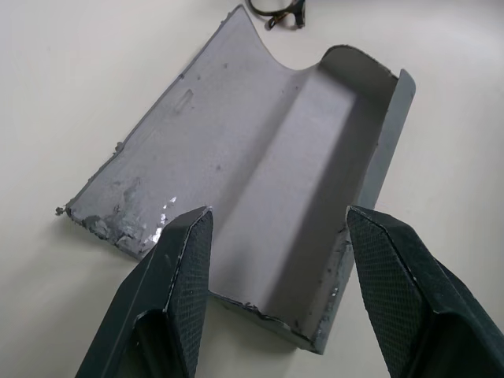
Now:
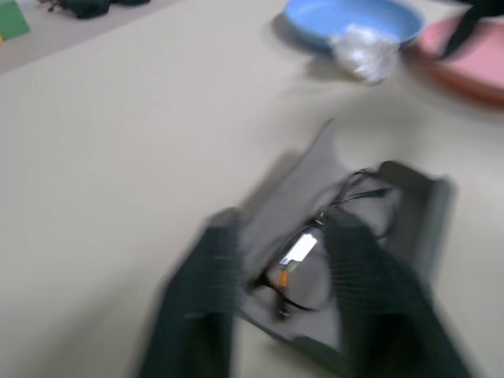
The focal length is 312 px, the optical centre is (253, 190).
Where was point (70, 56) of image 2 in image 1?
out of view
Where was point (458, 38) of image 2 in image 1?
out of view
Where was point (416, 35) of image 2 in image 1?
out of view
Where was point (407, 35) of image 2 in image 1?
out of view
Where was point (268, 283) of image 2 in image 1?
moved
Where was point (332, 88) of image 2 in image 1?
out of view
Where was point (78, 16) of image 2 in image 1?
out of view
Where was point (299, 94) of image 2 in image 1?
out of view
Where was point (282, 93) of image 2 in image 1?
out of view
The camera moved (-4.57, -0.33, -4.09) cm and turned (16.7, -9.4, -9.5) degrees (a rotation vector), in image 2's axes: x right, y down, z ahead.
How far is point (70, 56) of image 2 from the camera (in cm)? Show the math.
In image 1: out of view, so can't triangulate
Depth by eye ≈ 39.3 cm
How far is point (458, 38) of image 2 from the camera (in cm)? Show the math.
In image 1: out of view, so can't triangulate
Depth by eye ≈ 20.9 cm
